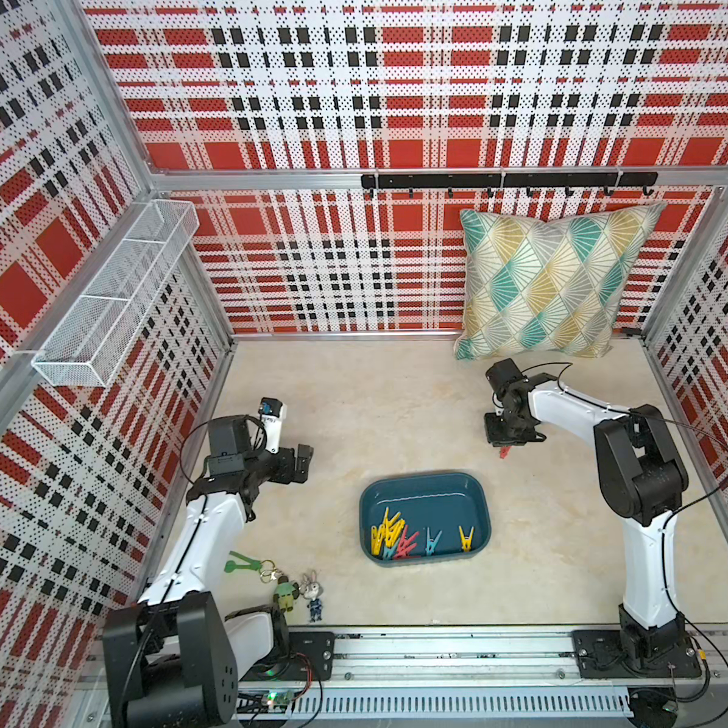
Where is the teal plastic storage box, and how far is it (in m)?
(459, 498), 0.933 m
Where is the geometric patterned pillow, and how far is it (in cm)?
(553, 286), 95.6 cm
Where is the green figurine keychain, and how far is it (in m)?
(288, 591), 0.807 m
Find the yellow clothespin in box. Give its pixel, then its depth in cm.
(388, 532), 86.7 cm
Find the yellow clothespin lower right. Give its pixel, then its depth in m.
(466, 541), 0.866 m
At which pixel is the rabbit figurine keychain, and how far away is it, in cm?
(312, 590), 79.8 cm
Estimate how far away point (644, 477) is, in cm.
56.5
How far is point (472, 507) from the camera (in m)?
0.91
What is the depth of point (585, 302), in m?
1.00
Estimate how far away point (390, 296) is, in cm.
121.8
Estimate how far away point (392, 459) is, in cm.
99.8
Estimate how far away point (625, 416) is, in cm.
59.7
